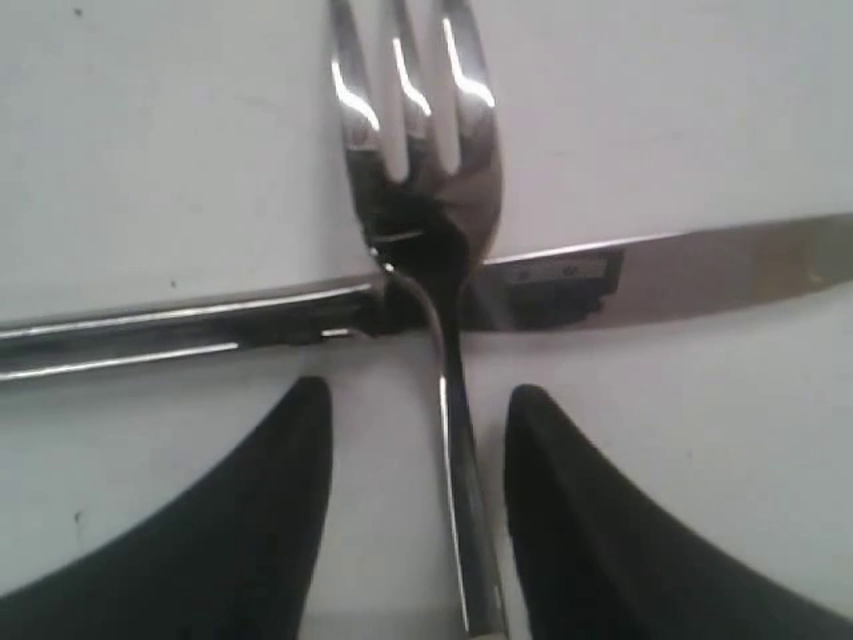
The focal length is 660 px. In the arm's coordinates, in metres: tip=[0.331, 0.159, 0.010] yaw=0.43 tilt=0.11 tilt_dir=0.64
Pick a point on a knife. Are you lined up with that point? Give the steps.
Knife: at (640, 272)
Going straight down, the gripper lands at: (419, 454)
Gap right in the image ~ 0.039 m
Gap up in the image ~ 0.035 m
Image right, in the arm's axes = (cos(yaw), sin(yaw)) = (cos(0.43), sin(0.43)) = (0.909, 0.417)
Image up, in the arm's axes = (-sin(yaw), cos(yaw)) = (-0.417, 0.909)
Move = gap right * image right + gap up * image up = 0.039 * (0.909, 0.417) + 0.035 * (-0.417, 0.909) = (0.021, 0.048) m
Goal = tip + move = (0.331, 0.159) + (0.021, 0.048) = (0.352, 0.207) m
Length of the move = sqrt(0.021**2 + 0.048**2) = 0.052 m
Lined up (within 0.02 m)? 0.052 >= 0.02, so no
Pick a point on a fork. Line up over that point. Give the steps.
Fork: at (415, 202)
Going straight down, the gripper lands at: (419, 454)
Gap right in the image ~ -0.001 m
Gap up in the image ~ 0.048 m
Image right, in the arm's axes = (cos(yaw), sin(yaw)) = (cos(0.43), sin(0.43)) = (0.909, 0.417)
Image up, in the arm's axes = (-sin(yaw), cos(yaw)) = (-0.417, 0.909)
Move = gap right * image right + gap up * image up = -0.001 * (0.909, 0.417) + 0.048 * (-0.417, 0.909) = (-0.021, 0.043) m
Goal = tip + move = (0.331, 0.159) + (-0.021, 0.043) = (0.310, 0.202) m
Length of the move = sqrt((-0.021)**2 + 0.043**2) = 0.048 m
Lined up to begin with (within 0.02 m)? 0.048 >= 0.02, so no
